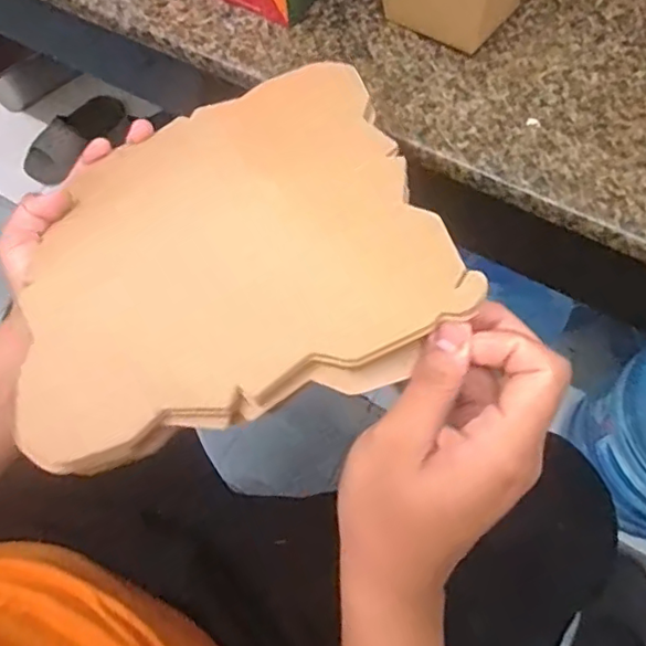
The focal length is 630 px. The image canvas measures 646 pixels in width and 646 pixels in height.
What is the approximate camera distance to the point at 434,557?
0.950 feet

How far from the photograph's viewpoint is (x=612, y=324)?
1132mm

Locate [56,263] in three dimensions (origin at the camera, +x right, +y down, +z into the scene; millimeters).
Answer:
(-170, -38, 391)

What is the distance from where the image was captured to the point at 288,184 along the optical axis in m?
0.377

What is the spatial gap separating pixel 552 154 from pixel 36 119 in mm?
1386

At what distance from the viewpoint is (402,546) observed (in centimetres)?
28.8

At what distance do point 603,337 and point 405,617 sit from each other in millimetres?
971

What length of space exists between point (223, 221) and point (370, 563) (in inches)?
8.20

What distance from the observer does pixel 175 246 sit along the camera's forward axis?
15.14 inches

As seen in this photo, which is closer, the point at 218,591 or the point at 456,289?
the point at 456,289

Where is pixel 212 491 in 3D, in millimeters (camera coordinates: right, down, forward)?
(-83, 125, 475)

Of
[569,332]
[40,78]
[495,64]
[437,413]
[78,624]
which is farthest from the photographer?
[40,78]

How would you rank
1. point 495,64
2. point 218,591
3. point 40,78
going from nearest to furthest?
1. point 218,591
2. point 495,64
3. point 40,78

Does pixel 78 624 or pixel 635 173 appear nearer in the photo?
pixel 78 624

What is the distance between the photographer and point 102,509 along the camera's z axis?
18.07 inches

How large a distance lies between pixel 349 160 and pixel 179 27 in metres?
0.270

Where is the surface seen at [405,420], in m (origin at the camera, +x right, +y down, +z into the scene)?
(0.037, 0.043, 0.290)

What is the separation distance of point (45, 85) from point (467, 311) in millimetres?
1431

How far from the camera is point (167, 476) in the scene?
474 mm

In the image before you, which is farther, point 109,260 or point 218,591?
point 218,591

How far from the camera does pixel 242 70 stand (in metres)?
0.519

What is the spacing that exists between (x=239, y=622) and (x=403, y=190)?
312 millimetres

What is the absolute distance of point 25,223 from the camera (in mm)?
407
